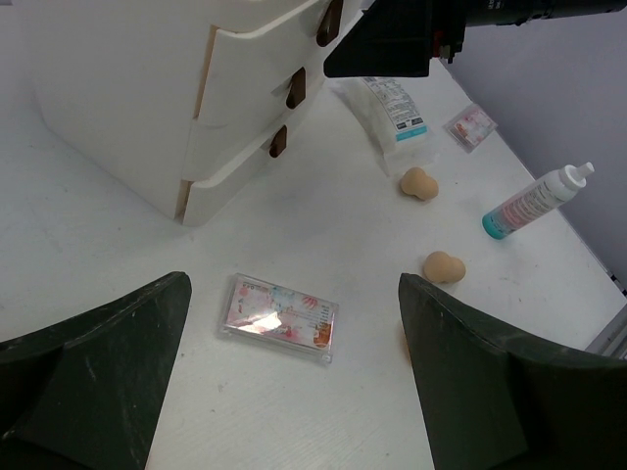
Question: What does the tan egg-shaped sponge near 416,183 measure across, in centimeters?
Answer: roughly 3.5 centimeters

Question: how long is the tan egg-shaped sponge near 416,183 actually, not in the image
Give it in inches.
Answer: My estimate is 2.0 inches.

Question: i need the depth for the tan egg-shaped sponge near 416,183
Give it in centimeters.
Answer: 52.8 centimeters from the camera.

